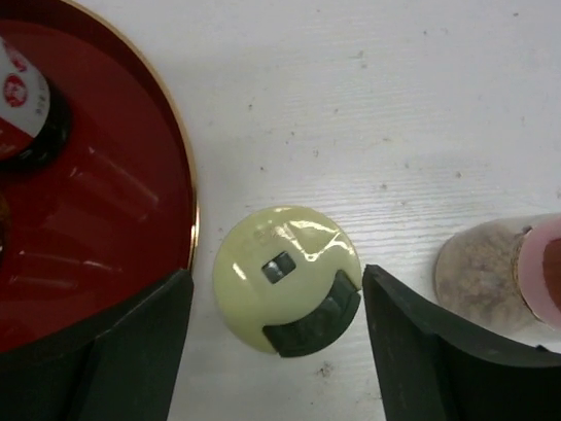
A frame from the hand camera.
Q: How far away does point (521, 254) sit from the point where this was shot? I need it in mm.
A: 152 millimetres
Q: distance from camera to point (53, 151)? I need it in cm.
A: 23.7 centimetres
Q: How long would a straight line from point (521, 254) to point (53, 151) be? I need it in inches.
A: 9.7 inches
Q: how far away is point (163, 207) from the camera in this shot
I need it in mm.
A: 234 millimetres
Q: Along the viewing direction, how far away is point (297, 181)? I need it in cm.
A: 23.9 centimetres
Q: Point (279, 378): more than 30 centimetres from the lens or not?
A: no
